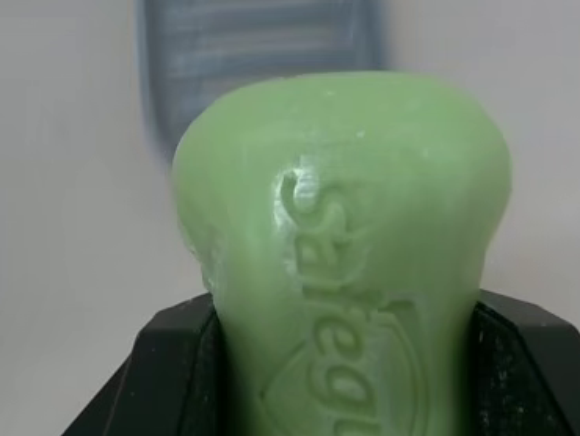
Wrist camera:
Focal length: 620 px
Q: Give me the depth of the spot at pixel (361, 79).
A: 0.085 meters
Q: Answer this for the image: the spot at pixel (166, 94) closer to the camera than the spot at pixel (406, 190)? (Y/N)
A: N
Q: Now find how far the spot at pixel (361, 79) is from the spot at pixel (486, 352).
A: 0.040 meters
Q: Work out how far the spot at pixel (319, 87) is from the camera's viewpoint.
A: 0.084 meters
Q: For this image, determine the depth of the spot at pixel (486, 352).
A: 0.077 meters
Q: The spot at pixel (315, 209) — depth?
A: 0.076 meters
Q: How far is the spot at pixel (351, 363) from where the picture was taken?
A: 0.075 meters
